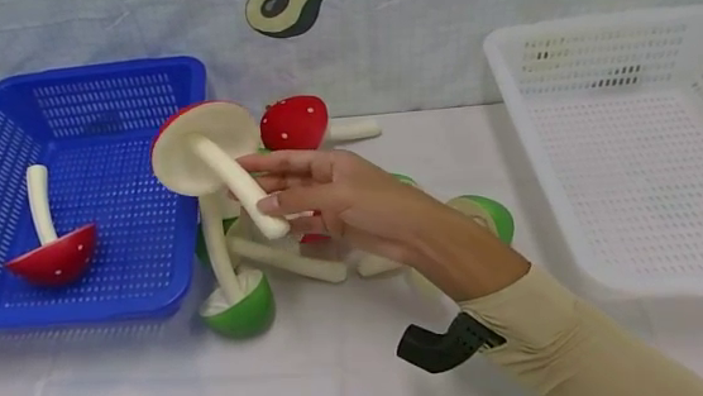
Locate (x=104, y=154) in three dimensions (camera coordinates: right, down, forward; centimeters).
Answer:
(-30.2, -5.7, 70.7)

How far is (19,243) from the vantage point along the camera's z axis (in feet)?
2.053

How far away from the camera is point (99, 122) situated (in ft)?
2.344

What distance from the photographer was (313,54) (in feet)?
2.251

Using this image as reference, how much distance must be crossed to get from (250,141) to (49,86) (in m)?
0.325

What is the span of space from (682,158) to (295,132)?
40.7cm

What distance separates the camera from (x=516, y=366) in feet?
1.412

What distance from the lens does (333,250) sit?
630 millimetres

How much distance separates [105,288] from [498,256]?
389 mm

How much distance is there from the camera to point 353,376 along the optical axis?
1.857ft

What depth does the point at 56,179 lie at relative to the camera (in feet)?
2.245

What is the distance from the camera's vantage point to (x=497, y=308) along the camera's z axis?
1.400 ft

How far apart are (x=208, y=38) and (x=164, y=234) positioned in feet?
0.805

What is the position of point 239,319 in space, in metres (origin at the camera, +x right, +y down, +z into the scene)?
(-0.102, 0.122, 0.554)

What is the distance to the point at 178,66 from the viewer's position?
0.663 m

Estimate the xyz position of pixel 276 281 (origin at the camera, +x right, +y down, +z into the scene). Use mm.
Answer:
(-76, 91, 611)
